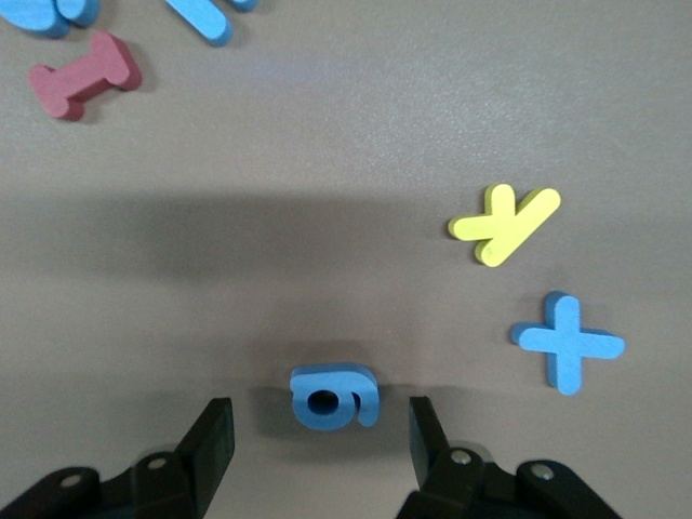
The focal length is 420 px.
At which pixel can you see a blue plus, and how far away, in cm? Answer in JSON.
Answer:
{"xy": [568, 343], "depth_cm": 14.8}

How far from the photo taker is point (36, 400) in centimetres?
16.2

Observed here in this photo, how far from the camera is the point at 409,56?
0.450 feet

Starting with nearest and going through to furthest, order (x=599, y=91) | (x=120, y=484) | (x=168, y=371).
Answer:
(x=120, y=484)
(x=599, y=91)
(x=168, y=371)

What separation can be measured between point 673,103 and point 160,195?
0.583 feet

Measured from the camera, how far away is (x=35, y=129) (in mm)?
143

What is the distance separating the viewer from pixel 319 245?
0.149 m

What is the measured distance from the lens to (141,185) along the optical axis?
0.479ft

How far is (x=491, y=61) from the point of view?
13.7cm

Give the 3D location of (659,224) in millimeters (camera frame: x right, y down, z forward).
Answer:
(110, -13, 147)

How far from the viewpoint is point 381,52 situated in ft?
0.450

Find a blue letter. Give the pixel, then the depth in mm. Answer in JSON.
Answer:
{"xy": [335, 396], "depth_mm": 160}

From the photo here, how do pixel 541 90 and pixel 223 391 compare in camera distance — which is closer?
pixel 541 90

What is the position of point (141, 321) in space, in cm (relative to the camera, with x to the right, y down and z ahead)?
(-7.7, 2.3, 15.5)

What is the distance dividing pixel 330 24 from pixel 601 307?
0.138m

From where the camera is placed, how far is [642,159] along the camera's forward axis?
143mm

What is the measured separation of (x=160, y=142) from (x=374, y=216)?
0.078 meters

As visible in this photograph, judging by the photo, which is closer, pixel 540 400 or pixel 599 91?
pixel 599 91
